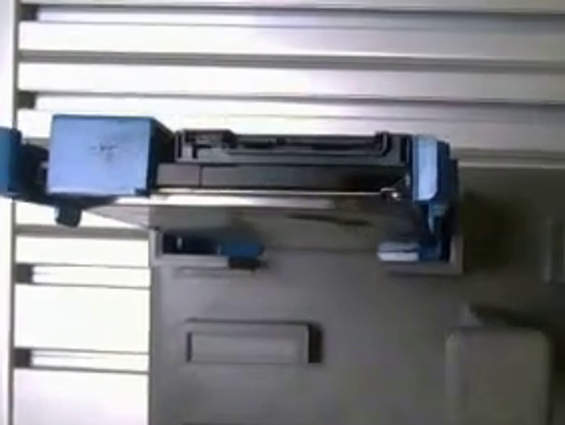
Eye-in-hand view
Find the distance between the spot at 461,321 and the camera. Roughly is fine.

34cm

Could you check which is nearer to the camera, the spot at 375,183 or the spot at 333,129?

the spot at 375,183

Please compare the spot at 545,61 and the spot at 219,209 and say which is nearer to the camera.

the spot at 219,209

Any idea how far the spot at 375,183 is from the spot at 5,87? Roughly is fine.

25cm

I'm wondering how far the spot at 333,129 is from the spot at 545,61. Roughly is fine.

10cm

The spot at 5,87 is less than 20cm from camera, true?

no

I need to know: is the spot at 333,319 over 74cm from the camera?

no

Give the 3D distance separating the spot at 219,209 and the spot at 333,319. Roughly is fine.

14cm

